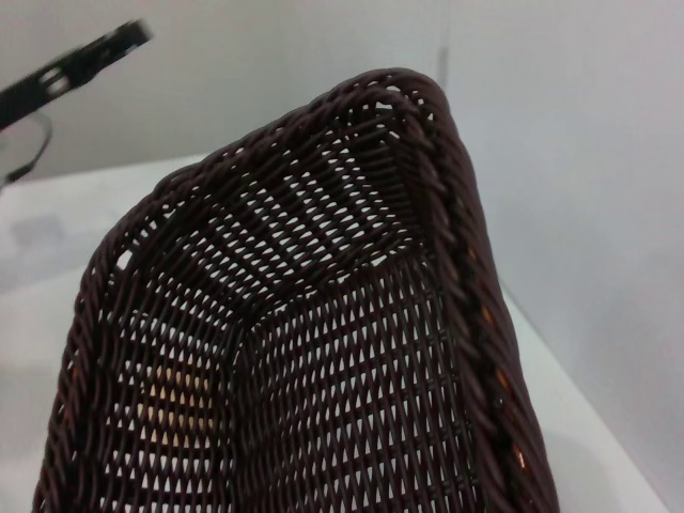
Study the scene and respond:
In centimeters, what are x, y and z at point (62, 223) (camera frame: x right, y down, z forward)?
(-28.1, -3.4, 64.0)

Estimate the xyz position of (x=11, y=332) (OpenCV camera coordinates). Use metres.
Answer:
(-0.272, 0.060, 0.526)

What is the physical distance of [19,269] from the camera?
586 mm

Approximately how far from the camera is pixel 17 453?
1.433 feet

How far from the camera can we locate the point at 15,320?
538 millimetres

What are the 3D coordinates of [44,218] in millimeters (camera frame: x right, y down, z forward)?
(-302, -39, 647)

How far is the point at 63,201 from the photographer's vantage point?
67.1 cm

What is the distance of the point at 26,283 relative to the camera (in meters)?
0.573

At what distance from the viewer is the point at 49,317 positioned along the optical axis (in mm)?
540

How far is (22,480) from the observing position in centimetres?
42.0

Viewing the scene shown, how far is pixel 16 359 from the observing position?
1.655 feet

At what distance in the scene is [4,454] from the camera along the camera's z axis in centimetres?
43.7
